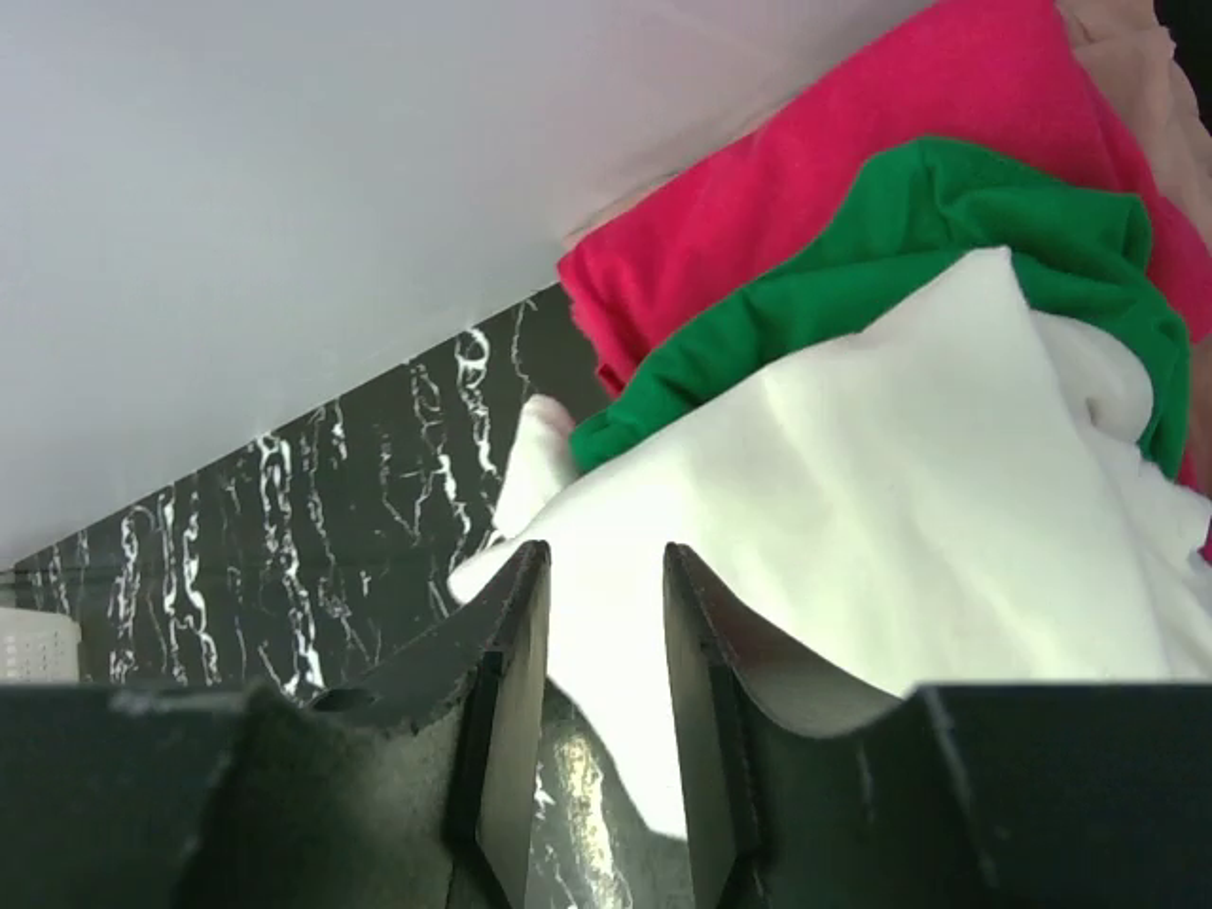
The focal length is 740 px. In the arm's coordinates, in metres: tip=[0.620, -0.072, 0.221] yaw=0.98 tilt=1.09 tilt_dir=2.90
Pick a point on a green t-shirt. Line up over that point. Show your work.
Green t-shirt: at (932, 199)
Spot straight below the gripper: (740, 555)
Gap right in the image ≈ 0.050 m
Gap up in the image ≈ 0.102 m
Image right, in the arm's axes = (cos(yaw), sin(yaw)) = (cos(0.98), sin(0.98)) = (0.557, 0.830)
Image up, in the arm's axes = (-sin(yaw), cos(yaw)) = (-0.830, 0.557)
Move = gap right × image right + gap up × image up = 0.050 × (0.557, 0.830) + 0.102 × (-0.830, 0.557) = (-0.057, 0.098) m
New position = tip + move = (0.620, -0.072) + (-0.057, 0.098) = (0.563, 0.026) m
Length of the move = √((-0.057)² + 0.098²) = 0.113 m
Lined up before moving (within 0.02 m)? 0.113 ≥ 0.02, so no
